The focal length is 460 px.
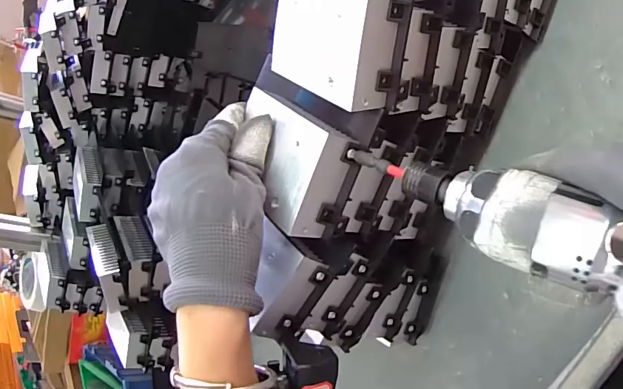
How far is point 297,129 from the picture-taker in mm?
258

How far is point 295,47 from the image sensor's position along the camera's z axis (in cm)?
26.3

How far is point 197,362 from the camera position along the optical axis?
21.6cm

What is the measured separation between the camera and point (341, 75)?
23.5 cm

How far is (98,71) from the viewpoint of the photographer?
22.91 inches

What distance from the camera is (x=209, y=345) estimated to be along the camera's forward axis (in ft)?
0.703

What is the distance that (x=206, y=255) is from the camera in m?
0.225

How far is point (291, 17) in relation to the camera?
0.862 feet

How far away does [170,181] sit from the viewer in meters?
0.242

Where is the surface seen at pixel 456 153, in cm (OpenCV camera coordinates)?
(10.3, -2.9, 31.1)
